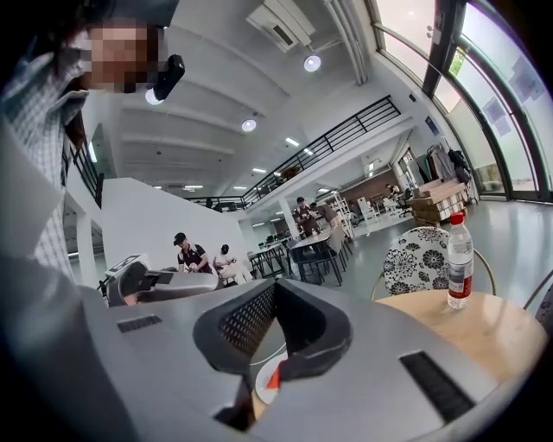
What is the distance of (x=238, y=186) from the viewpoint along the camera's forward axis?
21.109ft

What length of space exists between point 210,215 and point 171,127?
3465mm

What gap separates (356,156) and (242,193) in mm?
5411

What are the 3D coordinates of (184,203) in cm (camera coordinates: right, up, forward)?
(-264.8, 37.4, 329.6)

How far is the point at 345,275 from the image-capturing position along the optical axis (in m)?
1.798

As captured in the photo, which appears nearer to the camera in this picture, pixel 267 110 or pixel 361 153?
pixel 361 153

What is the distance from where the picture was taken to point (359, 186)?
5277 mm

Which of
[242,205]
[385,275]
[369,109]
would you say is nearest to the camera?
[385,275]

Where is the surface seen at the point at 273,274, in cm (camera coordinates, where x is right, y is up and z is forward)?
(-8.6, -154.9, 332.4)

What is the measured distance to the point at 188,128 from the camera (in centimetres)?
361.9

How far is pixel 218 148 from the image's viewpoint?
15.902 feet

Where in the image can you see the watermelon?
(273, 378)

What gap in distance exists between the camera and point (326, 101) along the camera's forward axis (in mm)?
3396

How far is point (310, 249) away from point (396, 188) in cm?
516.2

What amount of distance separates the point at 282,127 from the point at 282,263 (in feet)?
15.982

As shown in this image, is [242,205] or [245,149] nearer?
[245,149]

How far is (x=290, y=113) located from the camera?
4169mm

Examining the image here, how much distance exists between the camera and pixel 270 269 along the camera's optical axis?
3621 mm
